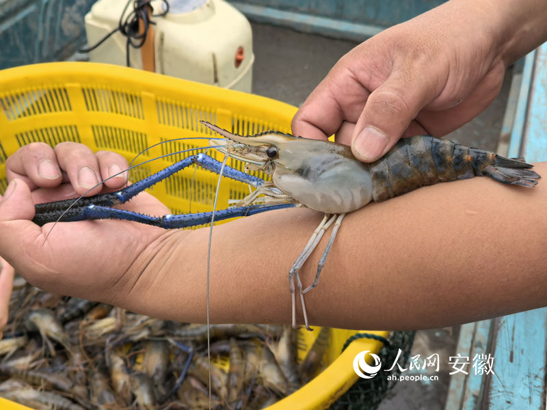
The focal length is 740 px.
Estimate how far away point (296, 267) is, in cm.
46.5
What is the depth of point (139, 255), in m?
0.54
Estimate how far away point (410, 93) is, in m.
0.48
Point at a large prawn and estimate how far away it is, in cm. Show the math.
Position in the image: (311, 183)
Edges: (37, 210), (530, 166)
Apparent span = sqrt((530 - 37)^2 + (210 - 166)^2) = 495 px
True span: about 32.0 cm
Depth = focal length * true span / apparent span = 740 * 32.0 / 495 = 47.8 cm
